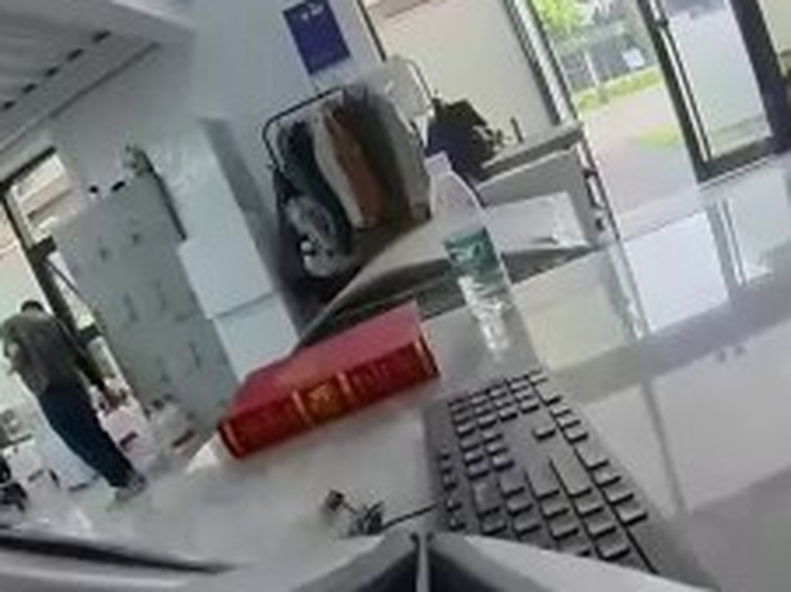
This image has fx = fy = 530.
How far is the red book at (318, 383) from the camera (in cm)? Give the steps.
Actual size ≈ 26.0 cm
Edges: (223, 424), (426, 337)
Size in pixels = √((426 − 223)² + (424 − 337)²) = 221 px
Depth = focal length × actual size / size in pixels = 530 × 26.0 / 221 = 62.4 cm
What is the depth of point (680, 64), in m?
3.294
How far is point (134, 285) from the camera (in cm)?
316.1
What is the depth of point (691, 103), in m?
3.334
